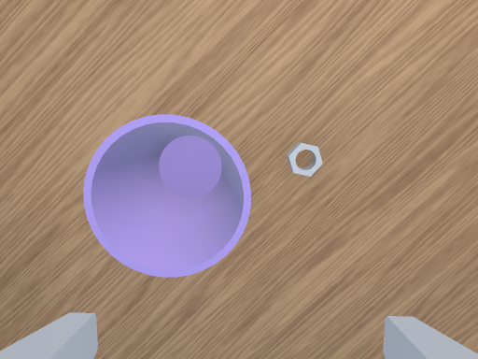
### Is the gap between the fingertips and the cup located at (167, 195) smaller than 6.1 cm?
no

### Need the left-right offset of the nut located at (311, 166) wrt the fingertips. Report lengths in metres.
right by 0.045 m

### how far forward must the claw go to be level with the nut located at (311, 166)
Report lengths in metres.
0.142 m

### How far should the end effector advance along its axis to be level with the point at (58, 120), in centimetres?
14.3 cm

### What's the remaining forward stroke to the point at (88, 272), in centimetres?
14.4 cm

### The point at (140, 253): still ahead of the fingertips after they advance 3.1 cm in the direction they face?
yes

